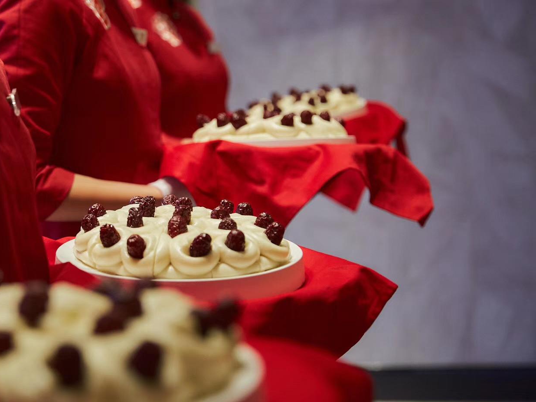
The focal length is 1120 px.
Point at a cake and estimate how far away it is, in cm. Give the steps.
Position in the image: (180, 241)
Opposite edges: (76, 239), (288, 243)
Apparent span = √((288 - 76)² + (243 - 239)²) = 212 px
Real span ≈ 23.5 cm
Distance from the camera = focal length · real span / apparent span = 1120 · 23.5 / 212 = 124.2 cm
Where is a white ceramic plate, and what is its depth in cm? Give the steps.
Position in the image: (213, 285)
Opposite edges: (57, 258), (302, 283)
Apparent span = √((302 - 57)² + (283 - 258)²) = 246 px
Real span ≈ 26.2 cm
Distance from the camera = focal length · real span / apparent span = 1120 · 26.2 / 246 = 119.3 cm
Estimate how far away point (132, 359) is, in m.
0.833
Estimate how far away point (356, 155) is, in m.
1.685
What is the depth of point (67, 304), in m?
0.893
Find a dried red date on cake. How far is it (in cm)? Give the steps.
Position in the image: (34, 302)
Opposite edges: (29, 325), (39, 281)
Apparent span = √((39 - 29)² + (325 - 281)²) = 45 px
Real span ≈ 3.6 cm
Distance from the camera = focal length · real span / apparent span = 1120 · 3.6 / 45 = 89.6 cm
